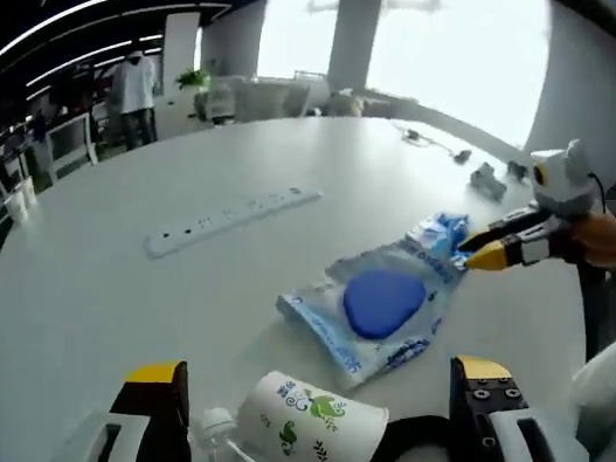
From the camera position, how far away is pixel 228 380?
0.171 meters

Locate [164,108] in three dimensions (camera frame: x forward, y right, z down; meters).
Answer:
(2.190, -1.588, -1.416)

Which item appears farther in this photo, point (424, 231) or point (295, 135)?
point (295, 135)

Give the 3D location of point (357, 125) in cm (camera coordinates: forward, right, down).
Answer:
(101.1, 21.2, -46.7)

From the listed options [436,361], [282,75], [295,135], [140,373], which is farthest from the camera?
[282,75]

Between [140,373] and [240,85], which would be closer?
[140,373]

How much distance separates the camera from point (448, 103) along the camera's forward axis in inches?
70.41

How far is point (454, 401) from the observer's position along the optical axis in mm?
71

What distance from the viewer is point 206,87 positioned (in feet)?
8.192

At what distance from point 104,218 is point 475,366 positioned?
1.690ft

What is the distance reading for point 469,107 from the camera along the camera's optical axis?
164.5cm

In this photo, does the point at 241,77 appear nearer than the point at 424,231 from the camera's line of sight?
No

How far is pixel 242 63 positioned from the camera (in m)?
3.739

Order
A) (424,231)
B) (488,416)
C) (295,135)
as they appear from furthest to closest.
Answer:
(295,135)
(424,231)
(488,416)

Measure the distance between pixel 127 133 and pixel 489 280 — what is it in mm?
2762

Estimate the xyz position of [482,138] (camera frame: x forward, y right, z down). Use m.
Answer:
(1.646, 1.477, -0.843)

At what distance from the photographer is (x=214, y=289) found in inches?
9.77

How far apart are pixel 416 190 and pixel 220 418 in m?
0.545

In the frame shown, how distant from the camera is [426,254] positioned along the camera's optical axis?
30.1cm

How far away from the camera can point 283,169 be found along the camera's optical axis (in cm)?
51.8

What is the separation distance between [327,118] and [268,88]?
1.489ft

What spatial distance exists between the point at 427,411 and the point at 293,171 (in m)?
0.472

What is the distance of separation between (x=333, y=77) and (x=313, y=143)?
8.251 feet
